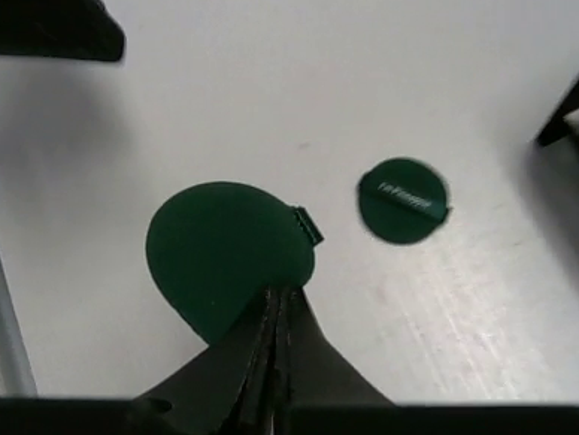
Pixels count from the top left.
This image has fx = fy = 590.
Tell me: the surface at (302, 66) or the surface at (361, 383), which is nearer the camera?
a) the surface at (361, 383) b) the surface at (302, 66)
a)

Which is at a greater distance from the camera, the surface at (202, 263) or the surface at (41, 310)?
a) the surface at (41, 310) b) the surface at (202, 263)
a)

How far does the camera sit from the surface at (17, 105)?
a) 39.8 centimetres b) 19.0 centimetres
a)

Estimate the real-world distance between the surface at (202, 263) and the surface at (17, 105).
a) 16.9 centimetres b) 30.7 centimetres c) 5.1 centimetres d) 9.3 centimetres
b)

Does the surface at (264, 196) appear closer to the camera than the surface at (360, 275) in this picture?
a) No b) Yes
b)

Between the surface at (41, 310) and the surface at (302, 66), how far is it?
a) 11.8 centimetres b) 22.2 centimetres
b)

